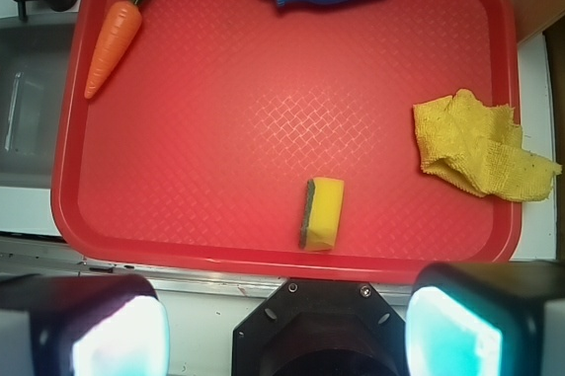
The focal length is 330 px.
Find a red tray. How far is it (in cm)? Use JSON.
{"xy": [223, 133], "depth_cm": 30.3}
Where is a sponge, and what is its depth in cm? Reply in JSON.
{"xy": [324, 213], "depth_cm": 25.0}
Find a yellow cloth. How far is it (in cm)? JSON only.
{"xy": [482, 148], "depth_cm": 28.6}
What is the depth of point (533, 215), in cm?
29.1
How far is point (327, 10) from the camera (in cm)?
31.3
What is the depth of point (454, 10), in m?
0.311
